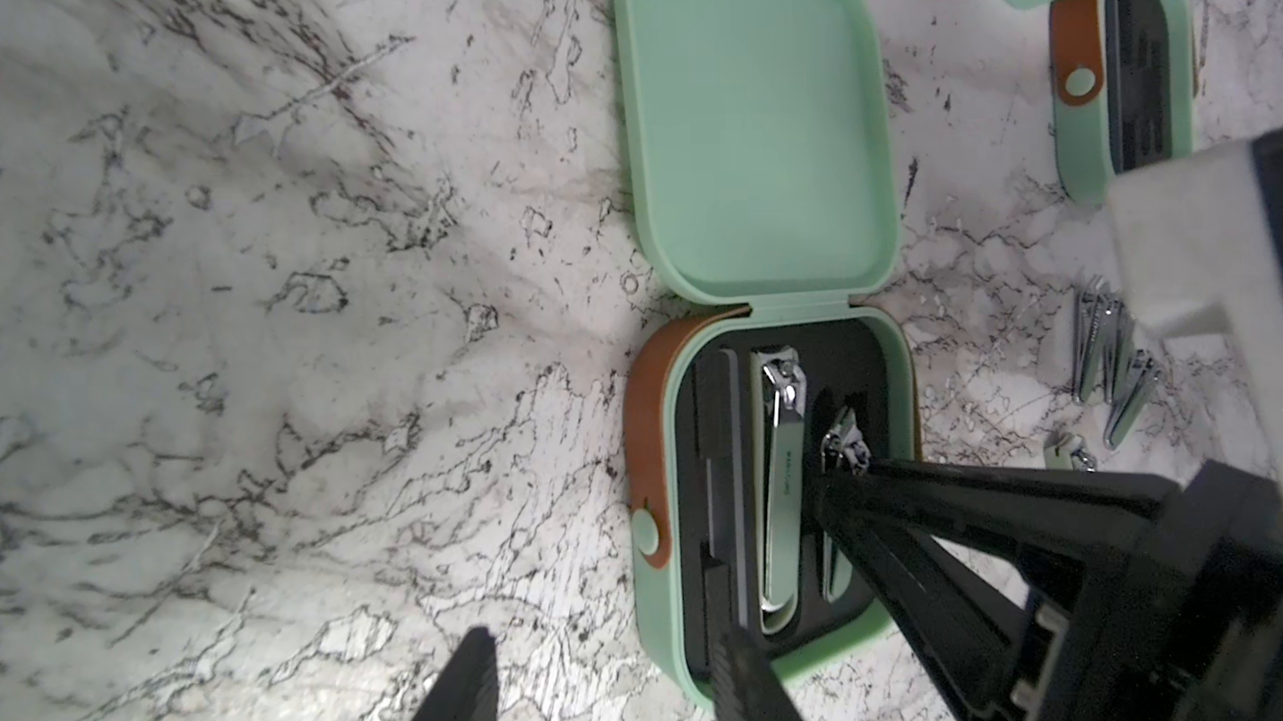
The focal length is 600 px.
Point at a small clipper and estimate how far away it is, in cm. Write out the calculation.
Position in the image: (776, 380)
Opposite edges: (779, 349), (779, 630)
Apparent size = 630 - 349 = 281 px
Real size ~ 8.2 cm
Depth = focal length * real size / apparent size = 600 * 8.2 / 281 = 17.5 cm
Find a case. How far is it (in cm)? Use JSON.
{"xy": [746, 29], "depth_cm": 19.1}
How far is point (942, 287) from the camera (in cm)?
24.4
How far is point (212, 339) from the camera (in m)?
0.124
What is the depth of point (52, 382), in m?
0.111
